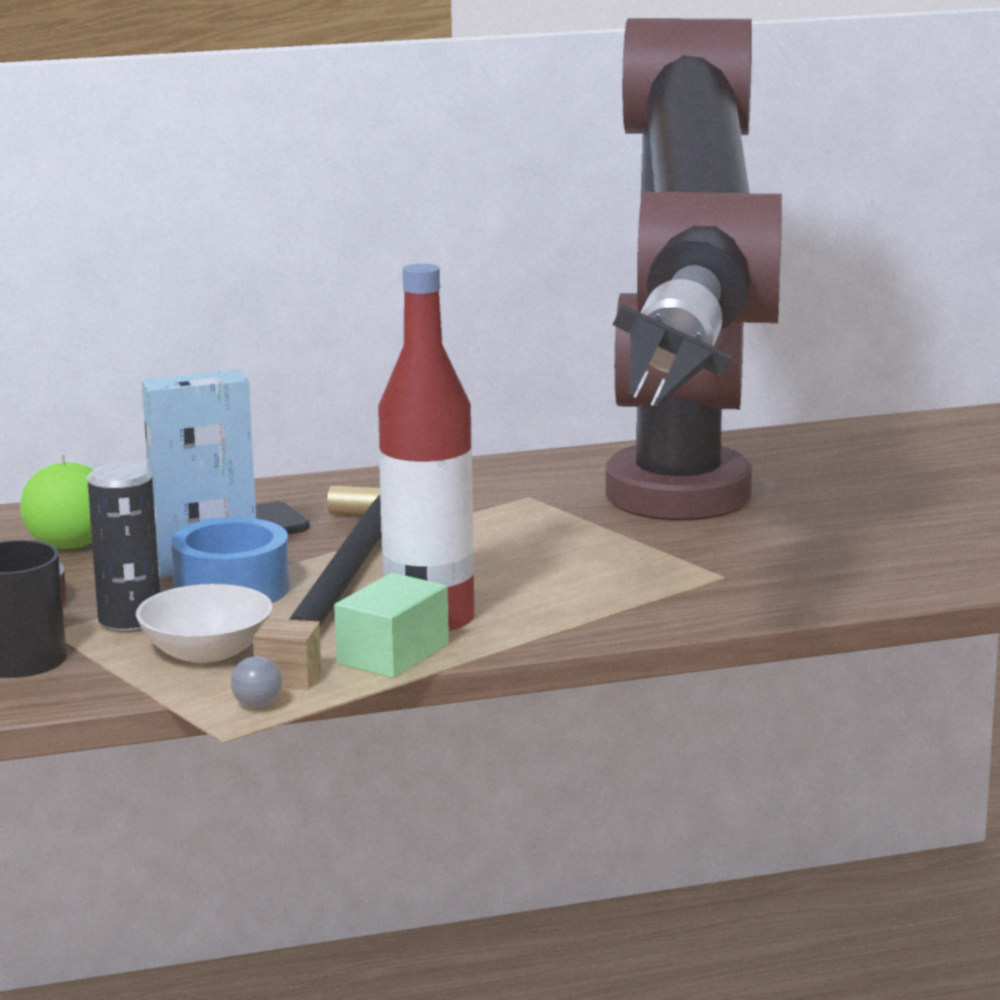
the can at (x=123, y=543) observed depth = 1.93 metres.
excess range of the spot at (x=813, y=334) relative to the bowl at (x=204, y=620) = 0.66 metres.
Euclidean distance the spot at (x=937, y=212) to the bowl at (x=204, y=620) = 1.06 metres.
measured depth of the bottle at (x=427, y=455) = 1.90 metres.
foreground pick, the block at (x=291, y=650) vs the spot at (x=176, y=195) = The block at (x=291, y=650).
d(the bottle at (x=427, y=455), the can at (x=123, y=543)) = 0.26 metres.
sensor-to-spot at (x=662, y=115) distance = 2.09 metres.
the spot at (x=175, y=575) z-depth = 2.02 metres.
